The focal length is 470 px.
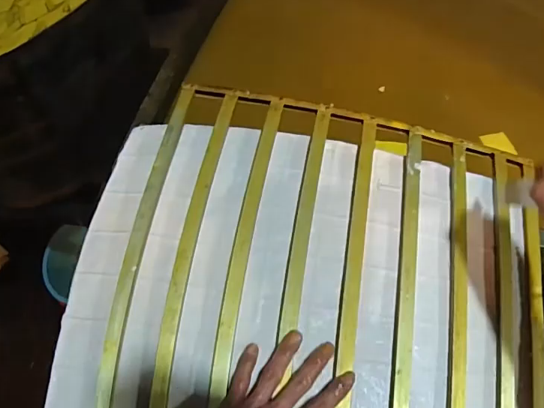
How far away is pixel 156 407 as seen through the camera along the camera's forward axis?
38.5 centimetres

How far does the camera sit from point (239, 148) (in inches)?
20.91

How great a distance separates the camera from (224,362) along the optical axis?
0.408 meters

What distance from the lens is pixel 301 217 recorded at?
1.599 ft

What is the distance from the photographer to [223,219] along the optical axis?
0.497m

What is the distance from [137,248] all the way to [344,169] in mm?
240

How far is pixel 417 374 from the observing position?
0.408 meters

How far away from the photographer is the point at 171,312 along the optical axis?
0.427m

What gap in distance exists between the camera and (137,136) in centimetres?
54.6

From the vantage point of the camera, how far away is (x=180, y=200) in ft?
1.652

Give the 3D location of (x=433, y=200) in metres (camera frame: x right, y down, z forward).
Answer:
(0.181, -0.007, 0.506)

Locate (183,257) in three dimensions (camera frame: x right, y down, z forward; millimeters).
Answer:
(-88, 49, 454)

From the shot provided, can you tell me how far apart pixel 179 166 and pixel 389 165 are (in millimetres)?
241

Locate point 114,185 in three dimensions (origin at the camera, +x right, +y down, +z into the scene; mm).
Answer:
(-181, -27, 511)
